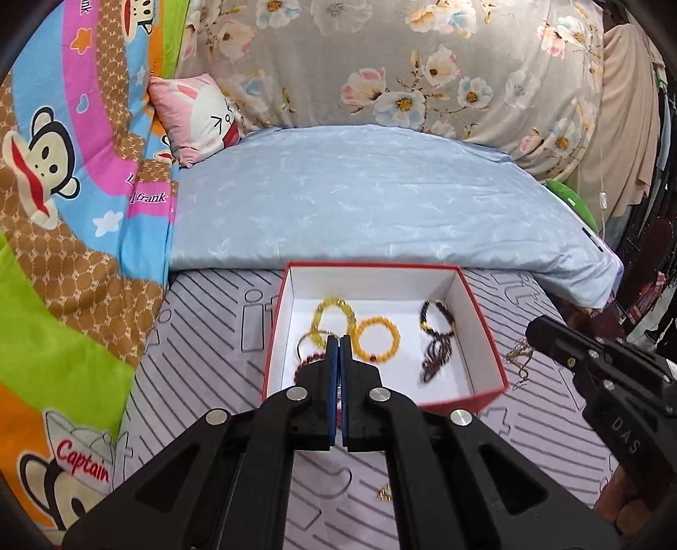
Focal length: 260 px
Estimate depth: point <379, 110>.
The depth is 91.7 cm.
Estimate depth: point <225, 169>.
The depth is 63.8 cm.
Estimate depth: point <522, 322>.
The depth is 33.1 cm.
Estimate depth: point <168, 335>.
The depth is 29.6 cm.
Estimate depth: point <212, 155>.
The depth is 74.3 cm.
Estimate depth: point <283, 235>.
The depth is 41.2 cm.
